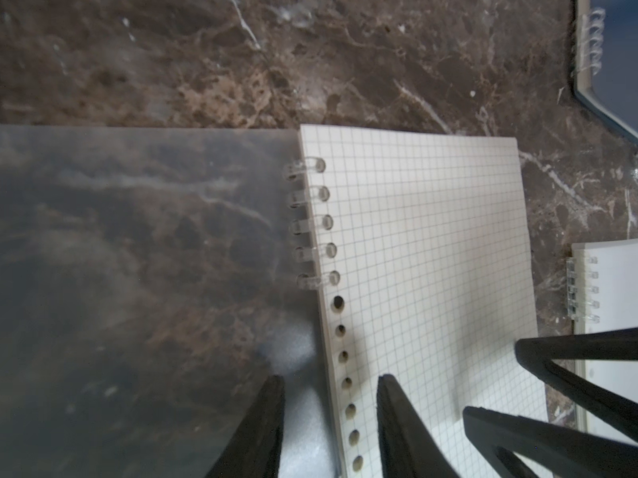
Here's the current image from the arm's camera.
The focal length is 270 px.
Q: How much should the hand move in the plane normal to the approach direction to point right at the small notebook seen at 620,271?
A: Right: 22.9 cm and down: 3.0 cm
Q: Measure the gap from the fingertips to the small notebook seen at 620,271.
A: 25.8 cm
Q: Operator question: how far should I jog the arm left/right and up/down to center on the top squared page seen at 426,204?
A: Right: 4.7 cm and up: 4.2 cm
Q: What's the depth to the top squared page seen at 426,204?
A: 13.0 cm
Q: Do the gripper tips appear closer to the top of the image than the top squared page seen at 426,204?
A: No
